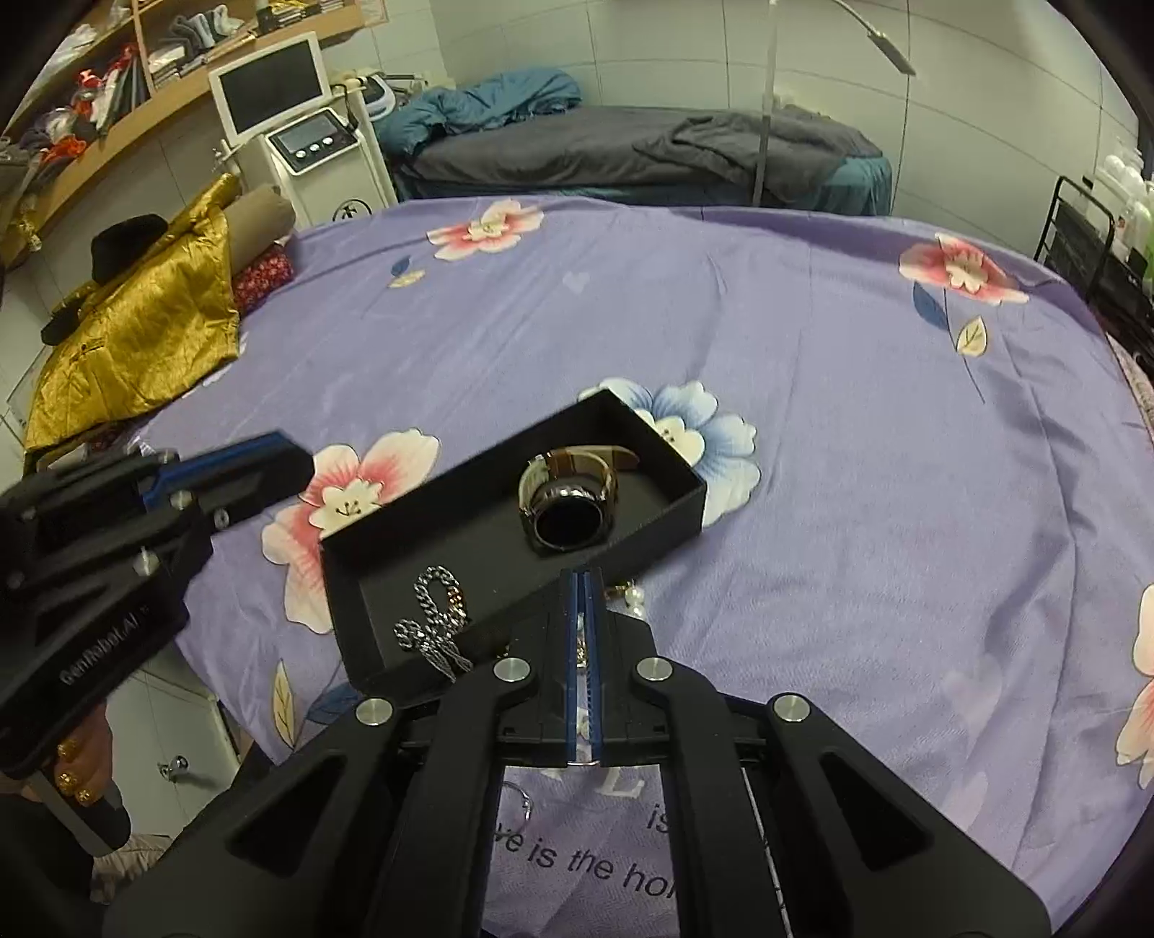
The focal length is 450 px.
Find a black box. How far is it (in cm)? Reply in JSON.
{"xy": [459, 522], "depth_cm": 26.5}
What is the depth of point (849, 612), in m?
0.183
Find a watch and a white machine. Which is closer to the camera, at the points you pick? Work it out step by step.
Watch: at (567, 493), depth ~ 22.5 cm
White machine: at (298, 138), depth ~ 76.9 cm
Compare the depths: 22.5 < 76.9
Closer: watch
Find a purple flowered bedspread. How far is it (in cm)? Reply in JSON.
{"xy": [911, 428], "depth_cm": 23.9}
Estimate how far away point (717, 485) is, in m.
0.252
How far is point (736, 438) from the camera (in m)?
0.271
